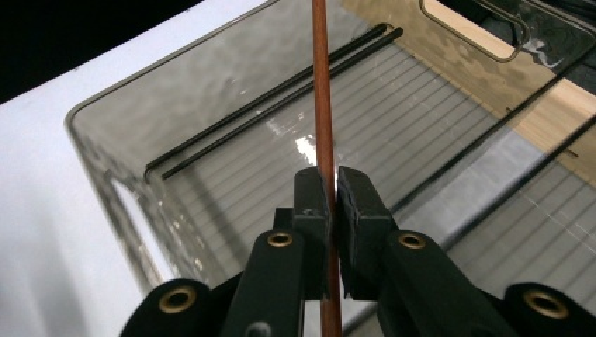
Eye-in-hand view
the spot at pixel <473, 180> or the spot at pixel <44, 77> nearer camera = the spot at pixel <473, 180>
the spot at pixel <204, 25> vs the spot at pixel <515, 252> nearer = the spot at pixel <515, 252>
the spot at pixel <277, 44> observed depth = 231 millimeters
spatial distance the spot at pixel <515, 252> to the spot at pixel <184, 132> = 240 millimeters
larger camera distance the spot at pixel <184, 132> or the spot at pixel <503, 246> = the spot at pixel <184, 132>
